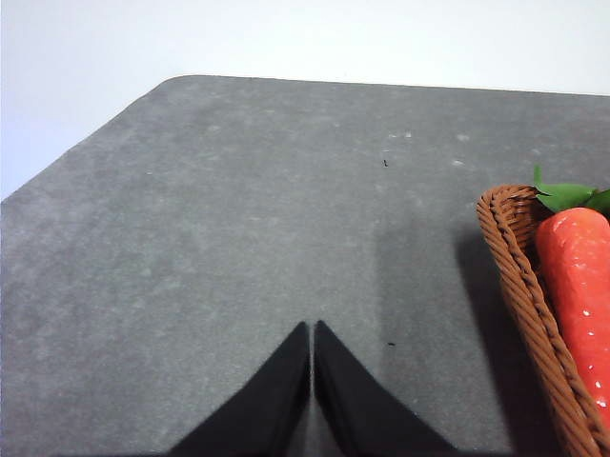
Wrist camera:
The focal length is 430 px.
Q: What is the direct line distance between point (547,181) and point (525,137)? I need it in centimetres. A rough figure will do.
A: 11
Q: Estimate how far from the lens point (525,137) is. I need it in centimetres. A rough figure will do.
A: 54
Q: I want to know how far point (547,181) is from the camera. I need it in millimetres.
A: 448
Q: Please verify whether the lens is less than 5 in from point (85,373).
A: no
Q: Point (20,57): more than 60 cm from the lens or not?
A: yes
